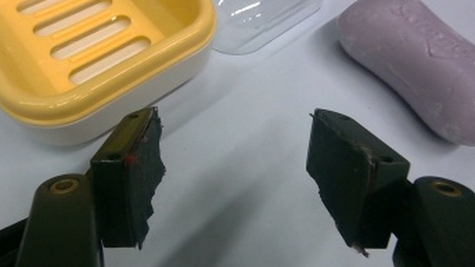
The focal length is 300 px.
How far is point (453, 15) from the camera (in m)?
0.20
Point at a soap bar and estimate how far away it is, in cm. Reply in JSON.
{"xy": [431, 61], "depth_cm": 13.9}
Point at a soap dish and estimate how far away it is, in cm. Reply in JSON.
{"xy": [71, 32], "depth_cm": 14.7}
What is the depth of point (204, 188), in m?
0.13
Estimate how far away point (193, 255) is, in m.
0.12
